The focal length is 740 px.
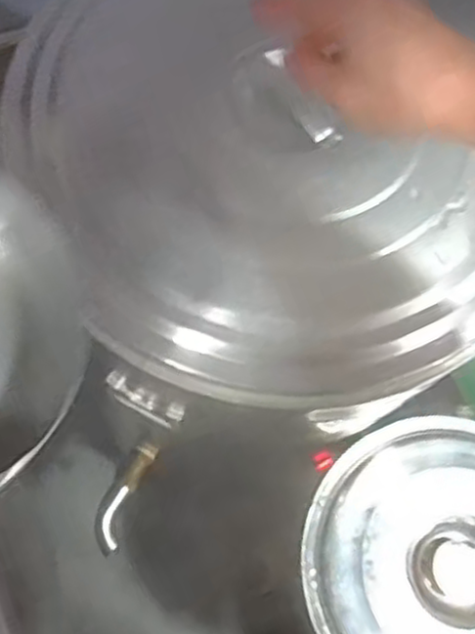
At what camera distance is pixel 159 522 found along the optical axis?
127.2cm

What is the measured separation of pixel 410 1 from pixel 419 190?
27.0 centimetres

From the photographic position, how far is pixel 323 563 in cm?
86.8

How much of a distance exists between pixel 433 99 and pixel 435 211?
0.28 meters

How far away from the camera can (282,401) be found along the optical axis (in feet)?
2.06

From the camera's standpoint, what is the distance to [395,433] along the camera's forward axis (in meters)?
0.95

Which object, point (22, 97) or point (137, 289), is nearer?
point (137, 289)

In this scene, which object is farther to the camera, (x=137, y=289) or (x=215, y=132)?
(x=215, y=132)

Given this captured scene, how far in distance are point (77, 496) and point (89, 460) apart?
0.06m

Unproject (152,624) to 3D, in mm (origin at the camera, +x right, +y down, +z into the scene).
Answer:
(-147, 531, 1277)

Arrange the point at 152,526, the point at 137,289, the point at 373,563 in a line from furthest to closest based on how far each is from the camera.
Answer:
the point at 152,526
the point at 373,563
the point at 137,289

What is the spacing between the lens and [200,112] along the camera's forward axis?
67.8 cm

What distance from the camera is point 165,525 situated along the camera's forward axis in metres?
1.27

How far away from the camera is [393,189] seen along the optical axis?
2.145ft

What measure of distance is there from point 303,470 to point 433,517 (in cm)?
40.9

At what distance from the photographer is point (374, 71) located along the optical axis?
15.38 inches

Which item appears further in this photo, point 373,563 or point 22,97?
point 373,563

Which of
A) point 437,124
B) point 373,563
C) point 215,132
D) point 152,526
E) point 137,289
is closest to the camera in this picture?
point 437,124

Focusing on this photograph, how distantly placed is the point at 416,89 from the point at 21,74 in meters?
0.44

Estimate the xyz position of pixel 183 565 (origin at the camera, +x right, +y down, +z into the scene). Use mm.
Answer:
(-95, 431, 1286)

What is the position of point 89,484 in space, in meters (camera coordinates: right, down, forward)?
(-0.260, 0.292, 1.283)

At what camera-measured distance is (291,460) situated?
1.29 m

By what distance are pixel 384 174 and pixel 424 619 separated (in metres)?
0.51
